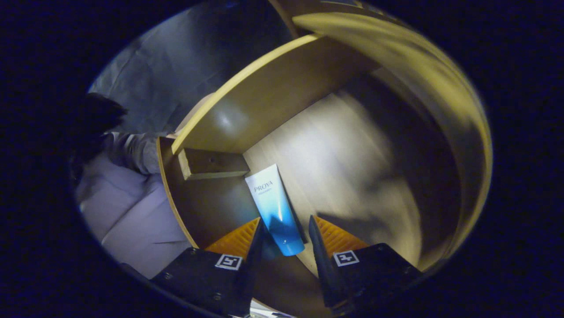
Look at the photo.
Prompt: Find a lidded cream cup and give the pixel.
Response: not in this picture

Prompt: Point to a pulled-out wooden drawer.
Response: (x=335, y=145)

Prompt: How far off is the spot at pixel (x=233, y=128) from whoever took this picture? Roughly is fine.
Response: ~14 cm

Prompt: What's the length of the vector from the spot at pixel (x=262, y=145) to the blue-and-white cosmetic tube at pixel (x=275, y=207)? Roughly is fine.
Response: ~10 cm

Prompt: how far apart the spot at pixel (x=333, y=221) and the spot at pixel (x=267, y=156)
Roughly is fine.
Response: ~13 cm

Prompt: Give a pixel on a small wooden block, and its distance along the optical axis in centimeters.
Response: (x=213, y=163), 15 cm

